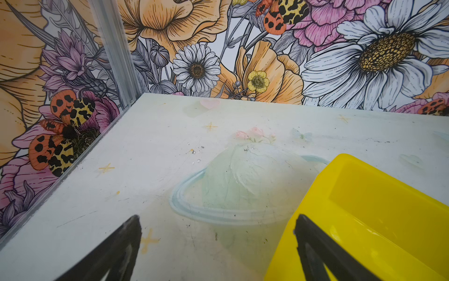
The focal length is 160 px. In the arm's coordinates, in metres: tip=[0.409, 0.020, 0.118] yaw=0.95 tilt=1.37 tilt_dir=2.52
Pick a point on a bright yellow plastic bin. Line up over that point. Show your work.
Bright yellow plastic bin: at (387, 223)
Going straight down, the gripper lands at: (214, 280)
Error right in the image ≈ 0.194 m
Error up in the image ≈ 0.039 m
Image right, in the arm's axes = (cos(yaw), sin(yaw)) = (cos(0.95), sin(0.95)) = (0.582, 0.813)
Image up, in the arm's axes = (-sin(yaw), cos(yaw)) = (-0.813, 0.582)
Move = error right * image right + error up * image up = 0.194 * (0.582, 0.813) + 0.039 * (-0.813, 0.582) = (0.081, 0.180) m
New position = tip + move = (0.409, 0.020) + (0.081, 0.180) = (0.490, 0.200) m
Length of the move = sqrt(0.081^2 + 0.180^2) = 0.197 m
Lined up before moving (within 0.02 m)? 0.197 >= 0.02, so no
